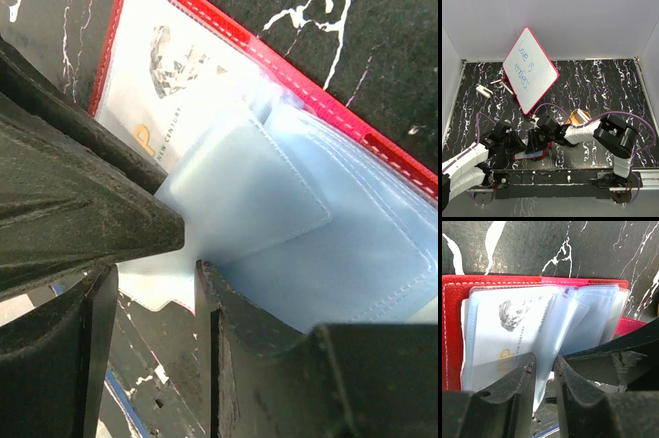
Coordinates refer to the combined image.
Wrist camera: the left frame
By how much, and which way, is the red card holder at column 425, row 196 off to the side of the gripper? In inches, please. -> 2.6 inches to the right
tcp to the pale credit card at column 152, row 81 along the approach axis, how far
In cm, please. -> 4.9 centimeters
